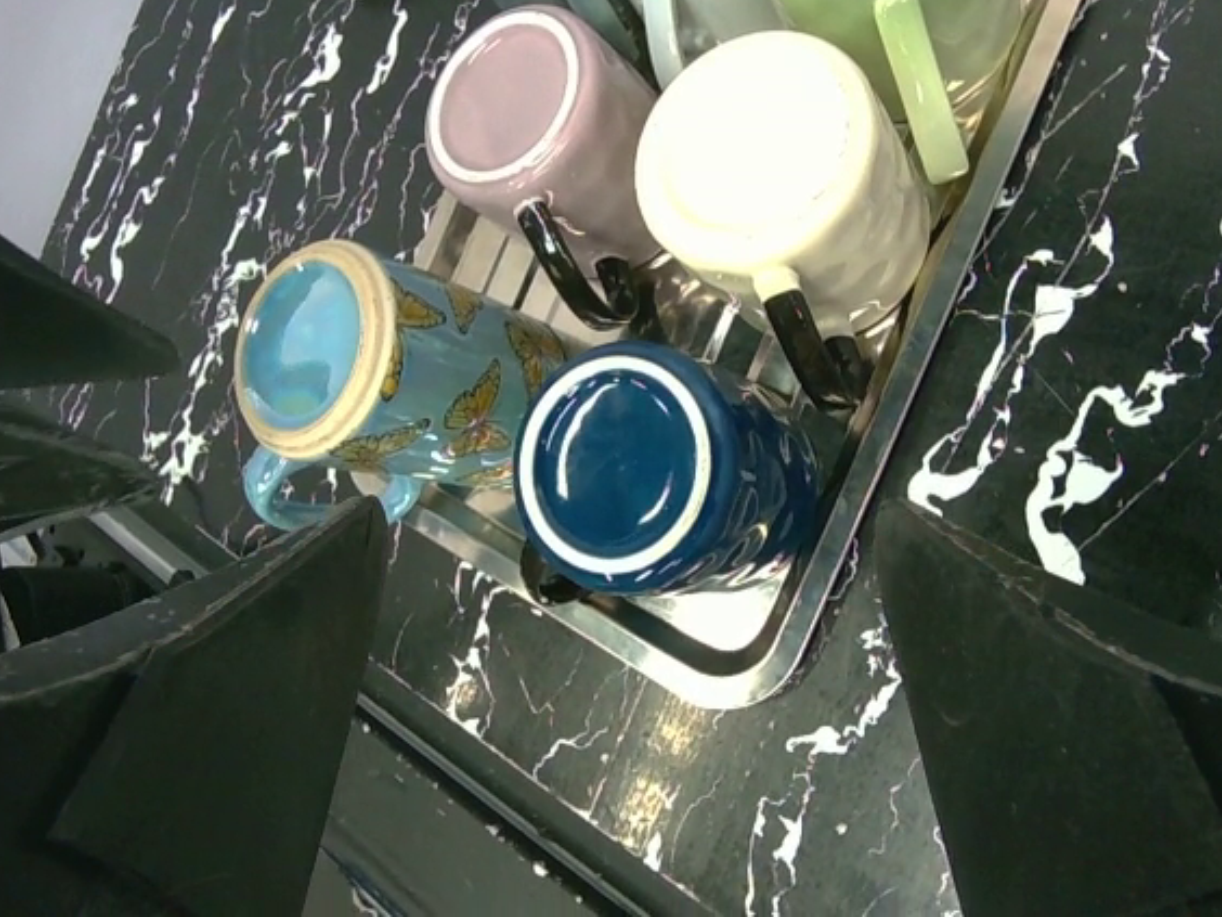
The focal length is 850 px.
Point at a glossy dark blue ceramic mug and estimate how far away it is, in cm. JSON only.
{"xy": [664, 478], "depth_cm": 26.5}
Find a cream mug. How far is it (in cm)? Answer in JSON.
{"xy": [781, 185], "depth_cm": 26.2}
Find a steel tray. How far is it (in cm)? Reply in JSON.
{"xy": [722, 647], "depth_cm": 33.1}
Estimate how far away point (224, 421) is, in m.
0.501
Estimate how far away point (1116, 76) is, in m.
0.303
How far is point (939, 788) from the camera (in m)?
0.118
